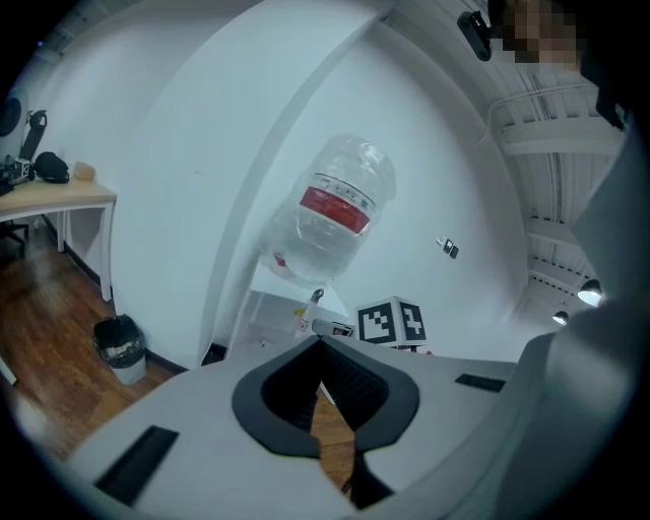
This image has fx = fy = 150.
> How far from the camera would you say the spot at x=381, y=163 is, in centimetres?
36.6 cm.
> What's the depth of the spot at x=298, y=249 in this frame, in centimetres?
41.6 cm.
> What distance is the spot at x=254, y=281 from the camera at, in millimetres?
373 mm.
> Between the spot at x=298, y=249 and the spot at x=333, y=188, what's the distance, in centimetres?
18.7 cm.
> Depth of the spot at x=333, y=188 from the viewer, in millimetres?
368 mm.
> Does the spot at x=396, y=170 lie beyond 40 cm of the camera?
Yes.
